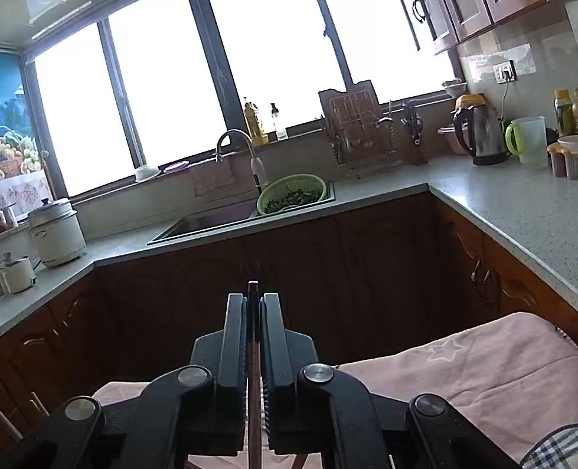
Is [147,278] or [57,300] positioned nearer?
[57,300]

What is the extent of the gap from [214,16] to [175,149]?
0.842 meters

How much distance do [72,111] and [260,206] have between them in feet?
5.015

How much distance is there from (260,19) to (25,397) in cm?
213.4

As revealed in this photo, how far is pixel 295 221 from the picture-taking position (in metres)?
1.339

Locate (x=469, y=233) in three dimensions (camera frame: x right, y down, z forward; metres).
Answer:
(0.505, 0.004, 0.926)

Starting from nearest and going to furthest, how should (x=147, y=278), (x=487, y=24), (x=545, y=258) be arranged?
(x=545, y=258) → (x=487, y=24) → (x=147, y=278)

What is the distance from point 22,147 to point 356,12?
7.266ft

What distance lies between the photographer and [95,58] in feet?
6.190

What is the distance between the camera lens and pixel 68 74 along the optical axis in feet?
6.302

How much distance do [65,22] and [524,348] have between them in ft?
9.001

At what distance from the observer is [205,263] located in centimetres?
141.5

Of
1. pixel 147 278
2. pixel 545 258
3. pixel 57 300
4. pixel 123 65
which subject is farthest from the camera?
pixel 123 65

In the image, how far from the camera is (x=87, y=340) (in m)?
1.313

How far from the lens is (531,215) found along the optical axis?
701mm

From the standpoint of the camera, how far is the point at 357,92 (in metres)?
1.551

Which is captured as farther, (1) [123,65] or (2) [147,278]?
(1) [123,65]

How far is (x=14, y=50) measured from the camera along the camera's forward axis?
1.722m

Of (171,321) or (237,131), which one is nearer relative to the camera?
(171,321)

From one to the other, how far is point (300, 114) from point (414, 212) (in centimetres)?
95.4

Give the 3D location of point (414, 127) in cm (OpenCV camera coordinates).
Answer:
(58.1, -47.5, 153.3)

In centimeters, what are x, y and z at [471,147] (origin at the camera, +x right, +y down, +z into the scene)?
(73.5, -33.0, 128.9)

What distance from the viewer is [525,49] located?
1083 millimetres
